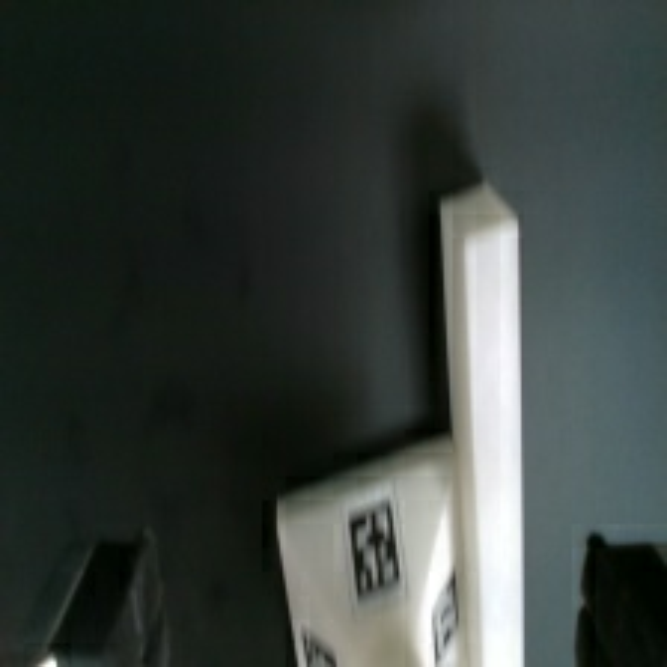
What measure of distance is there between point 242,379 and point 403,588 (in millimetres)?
89

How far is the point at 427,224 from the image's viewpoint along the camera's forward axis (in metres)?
0.203

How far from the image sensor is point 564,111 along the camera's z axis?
19.9 centimetres

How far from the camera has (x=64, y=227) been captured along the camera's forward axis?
0.186 meters

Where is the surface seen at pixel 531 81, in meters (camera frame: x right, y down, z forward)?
(0.079, -0.057, 0.194)

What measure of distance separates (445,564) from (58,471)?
17.6cm

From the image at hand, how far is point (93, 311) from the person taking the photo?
0.639ft

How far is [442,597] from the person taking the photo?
8.61 inches

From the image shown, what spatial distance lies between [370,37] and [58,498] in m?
0.177

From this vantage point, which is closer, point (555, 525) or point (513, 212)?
point (513, 212)

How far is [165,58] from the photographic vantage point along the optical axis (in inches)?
6.96

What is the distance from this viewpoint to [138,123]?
18.1cm

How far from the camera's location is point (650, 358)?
23.1cm

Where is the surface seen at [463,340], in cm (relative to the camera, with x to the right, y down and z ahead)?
(5.0, 0.3, 18.8)

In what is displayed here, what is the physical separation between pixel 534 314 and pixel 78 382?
0.203m

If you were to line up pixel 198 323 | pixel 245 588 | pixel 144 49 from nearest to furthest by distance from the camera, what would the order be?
pixel 144 49, pixel 198 323, pixel 245 588

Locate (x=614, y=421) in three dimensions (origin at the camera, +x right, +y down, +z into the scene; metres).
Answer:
(0.139, 0.026, 0.237)

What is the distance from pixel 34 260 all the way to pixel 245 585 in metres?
0.124

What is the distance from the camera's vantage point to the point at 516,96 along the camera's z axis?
19.5cm

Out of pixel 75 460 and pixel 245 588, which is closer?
pixel 75 460

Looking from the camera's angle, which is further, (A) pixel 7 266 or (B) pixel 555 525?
(B) pixel 555 525

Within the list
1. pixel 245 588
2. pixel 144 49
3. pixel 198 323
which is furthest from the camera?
pixel 245 588

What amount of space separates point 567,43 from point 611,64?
2.1cm
